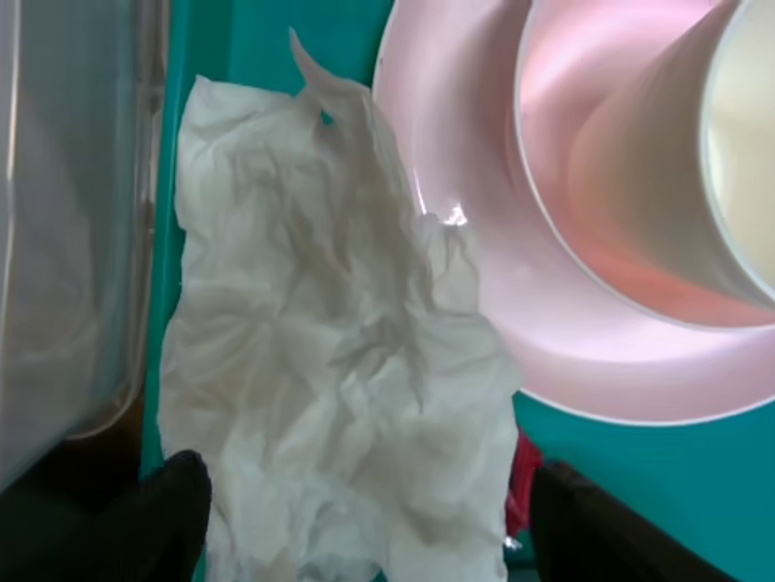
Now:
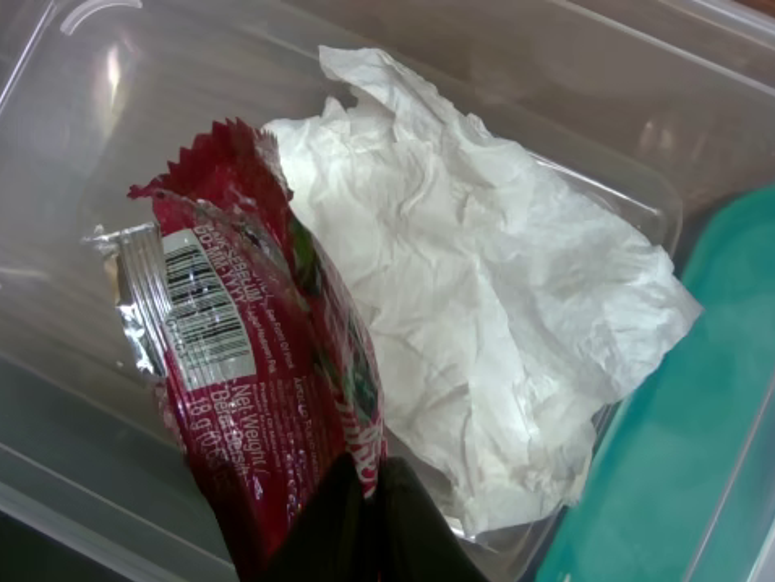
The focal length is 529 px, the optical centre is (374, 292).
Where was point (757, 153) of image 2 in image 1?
out of view
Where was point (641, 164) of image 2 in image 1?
out of view
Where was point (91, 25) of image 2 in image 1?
out of view
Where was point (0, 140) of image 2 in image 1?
out of view
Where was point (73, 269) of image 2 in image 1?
out of view
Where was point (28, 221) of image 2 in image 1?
out of view
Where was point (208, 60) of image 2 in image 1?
out of view
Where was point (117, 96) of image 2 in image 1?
out of view
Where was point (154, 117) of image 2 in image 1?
out of view
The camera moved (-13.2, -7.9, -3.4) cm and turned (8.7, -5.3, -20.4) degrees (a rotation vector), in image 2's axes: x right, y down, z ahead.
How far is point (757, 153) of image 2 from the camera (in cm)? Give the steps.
In image 1: out of view, so can't triangulate
Depth by eye ≈ 16.4 cm
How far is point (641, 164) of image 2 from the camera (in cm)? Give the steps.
In image 1: out of view, so can't triangulate
Depth by eye ≈ 21.2 cm
